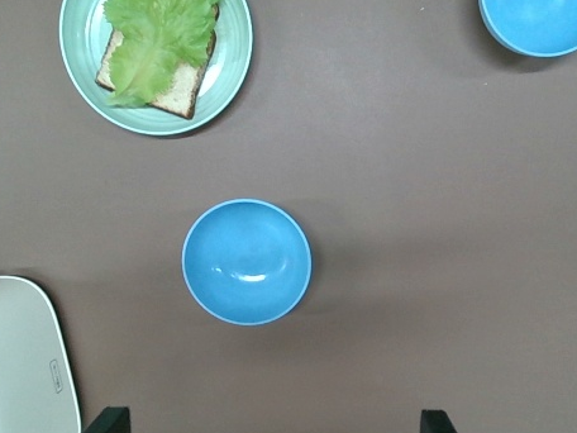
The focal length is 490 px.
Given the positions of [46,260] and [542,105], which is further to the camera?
[46,260]

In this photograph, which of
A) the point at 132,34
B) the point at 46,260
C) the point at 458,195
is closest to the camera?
the point at 132,34

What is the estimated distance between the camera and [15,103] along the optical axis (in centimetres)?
55.6

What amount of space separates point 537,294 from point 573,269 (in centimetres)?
5.0

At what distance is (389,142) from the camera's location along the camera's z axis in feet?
1.77

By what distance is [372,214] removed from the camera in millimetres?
551

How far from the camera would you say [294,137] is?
0.55 metres

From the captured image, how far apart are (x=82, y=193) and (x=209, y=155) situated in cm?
15.1

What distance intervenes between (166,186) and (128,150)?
5.8 cm

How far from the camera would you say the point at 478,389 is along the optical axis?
1.867ft

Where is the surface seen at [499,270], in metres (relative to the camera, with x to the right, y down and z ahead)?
(0.242, 0.062, 0.550)

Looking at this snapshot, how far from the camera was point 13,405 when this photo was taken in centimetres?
47.0

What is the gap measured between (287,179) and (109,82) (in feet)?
0.70

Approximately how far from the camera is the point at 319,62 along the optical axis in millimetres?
534

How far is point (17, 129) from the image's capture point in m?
0.56

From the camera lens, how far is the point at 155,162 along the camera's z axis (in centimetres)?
55.7

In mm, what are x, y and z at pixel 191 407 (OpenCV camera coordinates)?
(-117, 232, 591)

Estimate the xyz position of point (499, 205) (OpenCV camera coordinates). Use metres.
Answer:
(0.237, -0.012, 0.542)

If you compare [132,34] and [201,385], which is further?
[201,385]

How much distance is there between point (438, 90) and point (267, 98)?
186mm

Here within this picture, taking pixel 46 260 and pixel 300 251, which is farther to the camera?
pixel 46 260

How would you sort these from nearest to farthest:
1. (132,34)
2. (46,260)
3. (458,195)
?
(132,34), (458,195), (46,260)

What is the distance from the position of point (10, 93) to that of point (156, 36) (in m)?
0.18
